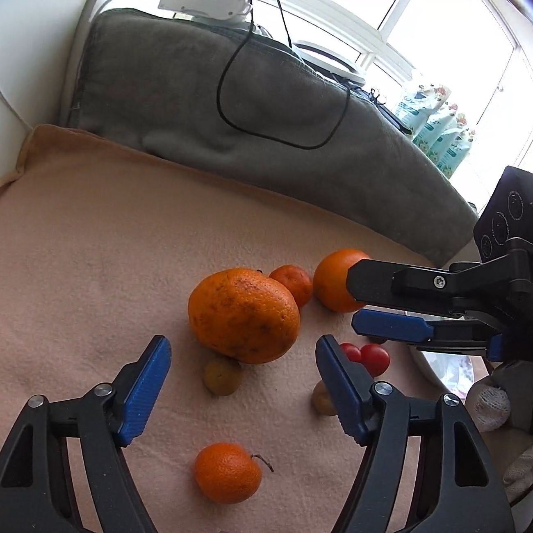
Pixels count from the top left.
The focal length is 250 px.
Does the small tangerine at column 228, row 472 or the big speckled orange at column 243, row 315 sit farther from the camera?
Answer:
the big speckled orange
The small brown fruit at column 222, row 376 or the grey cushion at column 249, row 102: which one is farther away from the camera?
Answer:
The more distant is the grey cushion.
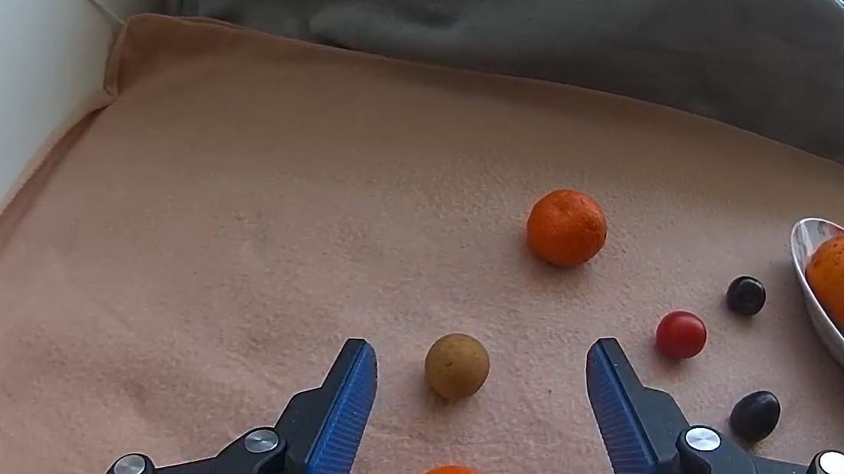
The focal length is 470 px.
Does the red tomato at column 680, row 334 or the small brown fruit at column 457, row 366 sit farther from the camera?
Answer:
the red tomato
